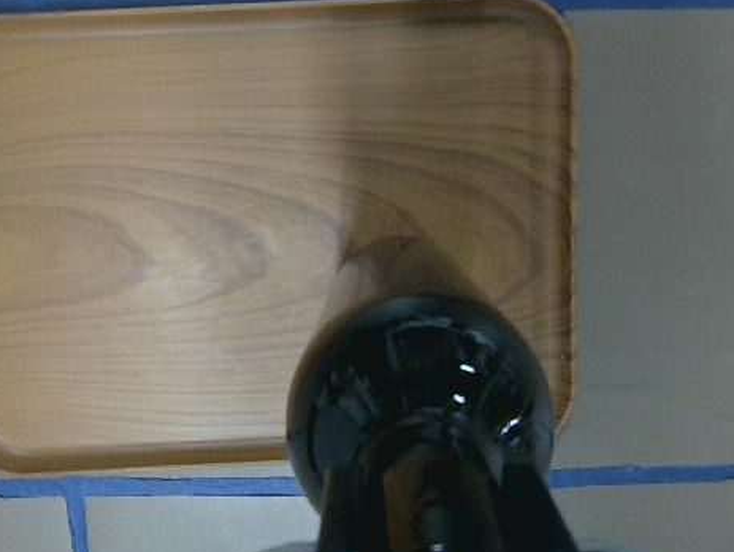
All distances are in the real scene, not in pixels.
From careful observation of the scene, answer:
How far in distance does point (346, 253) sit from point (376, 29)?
107 millimetres

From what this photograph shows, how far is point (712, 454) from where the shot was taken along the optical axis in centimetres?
38.7

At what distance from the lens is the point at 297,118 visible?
344mm

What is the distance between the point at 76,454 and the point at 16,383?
1.86 inches

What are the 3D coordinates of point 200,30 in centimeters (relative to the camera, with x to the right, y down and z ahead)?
(-7.7, -11.3, 33.6)

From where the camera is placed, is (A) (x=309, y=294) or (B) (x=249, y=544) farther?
(B) (x=249, y=544)

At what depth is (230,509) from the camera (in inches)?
15.38

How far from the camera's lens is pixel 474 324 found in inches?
7.81

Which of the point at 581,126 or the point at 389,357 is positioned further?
the point at 581,126

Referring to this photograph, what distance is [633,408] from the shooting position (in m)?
0.381

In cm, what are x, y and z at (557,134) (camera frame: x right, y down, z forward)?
(9.1, -6.8, 34.6)

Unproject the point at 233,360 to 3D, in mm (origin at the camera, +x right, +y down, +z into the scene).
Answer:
(-67, 42, 370)

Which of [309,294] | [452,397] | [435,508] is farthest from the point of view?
[309,294]

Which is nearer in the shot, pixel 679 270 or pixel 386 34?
pixel 386 34

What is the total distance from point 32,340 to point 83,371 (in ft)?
0.095

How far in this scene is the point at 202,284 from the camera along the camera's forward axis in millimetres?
362

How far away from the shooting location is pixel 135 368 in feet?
1.218

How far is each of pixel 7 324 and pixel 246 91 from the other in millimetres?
166

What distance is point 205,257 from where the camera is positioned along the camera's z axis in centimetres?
35.9

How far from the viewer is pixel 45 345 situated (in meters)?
0.368

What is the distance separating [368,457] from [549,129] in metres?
0.227

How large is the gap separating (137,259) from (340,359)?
19.6cm

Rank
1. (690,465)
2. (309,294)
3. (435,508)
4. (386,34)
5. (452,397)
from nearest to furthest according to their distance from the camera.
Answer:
(435,508) → (452,397) → (386,34) → (309,294) → (690,465)
